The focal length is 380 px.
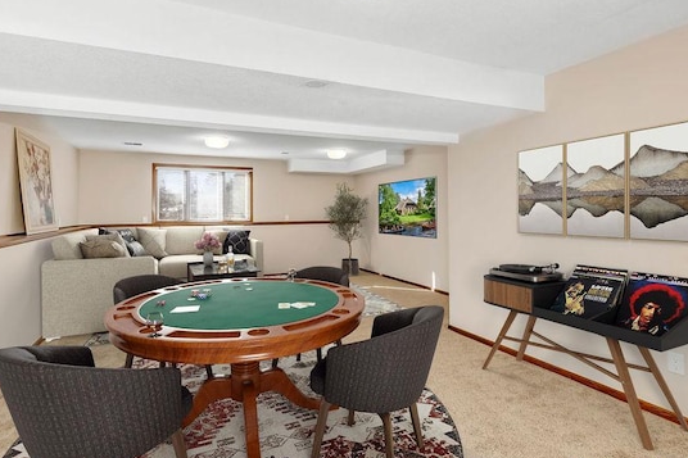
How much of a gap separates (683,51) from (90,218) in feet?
24.9

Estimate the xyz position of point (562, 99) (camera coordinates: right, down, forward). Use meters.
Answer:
(1.74, -1.04, 3.08)

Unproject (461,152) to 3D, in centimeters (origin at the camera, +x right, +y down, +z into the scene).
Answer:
(126, -84, 413)

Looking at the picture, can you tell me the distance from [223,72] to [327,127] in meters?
1.49

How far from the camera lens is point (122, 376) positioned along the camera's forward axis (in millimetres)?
1397

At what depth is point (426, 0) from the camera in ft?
6.46

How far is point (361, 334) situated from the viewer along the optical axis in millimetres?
4094

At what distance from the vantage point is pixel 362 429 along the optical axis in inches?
92.9

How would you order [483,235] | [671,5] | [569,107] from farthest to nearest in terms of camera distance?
[483,235], [569,107], [671,5]

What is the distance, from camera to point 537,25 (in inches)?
89.6

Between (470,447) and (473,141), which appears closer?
(470,447)

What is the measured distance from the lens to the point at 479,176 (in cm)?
391

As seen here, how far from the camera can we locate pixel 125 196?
654 cm

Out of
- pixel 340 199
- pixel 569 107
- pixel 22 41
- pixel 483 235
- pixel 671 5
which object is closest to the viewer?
pixel 22 41

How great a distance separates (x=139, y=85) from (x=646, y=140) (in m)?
3.35

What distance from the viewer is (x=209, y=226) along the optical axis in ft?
23.2

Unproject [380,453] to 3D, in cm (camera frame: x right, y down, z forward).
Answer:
(19, 122, 212)

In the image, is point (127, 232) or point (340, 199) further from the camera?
point (340, 199)

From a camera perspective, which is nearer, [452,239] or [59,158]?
[452,239]

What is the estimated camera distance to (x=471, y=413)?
256 cm

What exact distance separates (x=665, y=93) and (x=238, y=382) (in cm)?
319

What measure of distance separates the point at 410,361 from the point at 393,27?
1891 millimetres

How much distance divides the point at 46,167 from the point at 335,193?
5125 millimetres
